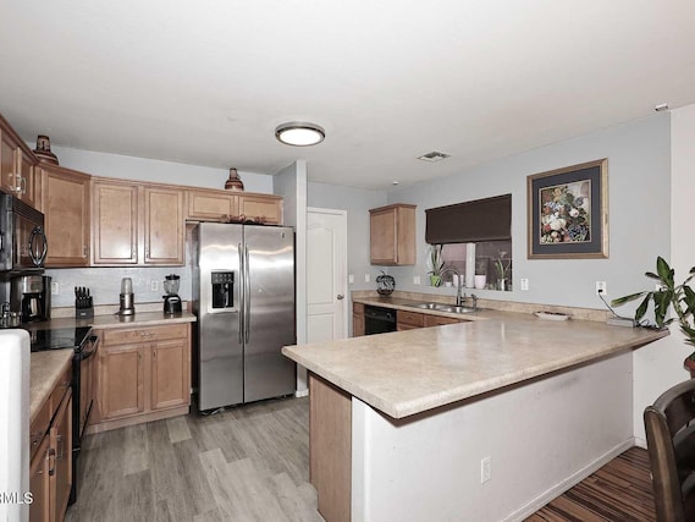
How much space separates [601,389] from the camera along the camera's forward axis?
247 cm

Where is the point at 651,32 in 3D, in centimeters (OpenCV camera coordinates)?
(141, -107, 169)

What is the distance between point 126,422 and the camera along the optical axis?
2.98m

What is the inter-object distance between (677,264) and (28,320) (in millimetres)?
4971

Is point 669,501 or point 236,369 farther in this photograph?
point 236,369

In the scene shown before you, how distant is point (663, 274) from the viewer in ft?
8.01

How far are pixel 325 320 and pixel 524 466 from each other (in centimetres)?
305

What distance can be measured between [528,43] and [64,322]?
12.6 feet

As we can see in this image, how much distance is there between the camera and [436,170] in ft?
13.6

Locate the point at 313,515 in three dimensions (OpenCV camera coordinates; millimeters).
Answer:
(-193, 1407, 1942)

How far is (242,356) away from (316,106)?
235 centimetres

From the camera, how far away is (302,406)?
347cm

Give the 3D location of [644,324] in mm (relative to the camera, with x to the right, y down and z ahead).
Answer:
(2197, 470, 2693)

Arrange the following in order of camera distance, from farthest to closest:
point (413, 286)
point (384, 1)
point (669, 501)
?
1. point (413, 286)
2. point (384, 1)
3. point (669, 501)

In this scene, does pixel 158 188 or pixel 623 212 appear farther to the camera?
pixel 158 188

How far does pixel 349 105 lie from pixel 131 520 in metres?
2.81

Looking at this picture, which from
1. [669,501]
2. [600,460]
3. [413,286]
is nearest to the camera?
[669,501]

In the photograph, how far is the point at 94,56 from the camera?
1.78 m

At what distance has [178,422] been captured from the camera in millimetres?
3086

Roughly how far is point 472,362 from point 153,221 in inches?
123

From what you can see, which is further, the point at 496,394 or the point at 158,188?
the point at 158,188

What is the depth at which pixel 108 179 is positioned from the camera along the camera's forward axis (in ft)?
10.3

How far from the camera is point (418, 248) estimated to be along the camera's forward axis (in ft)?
15.8
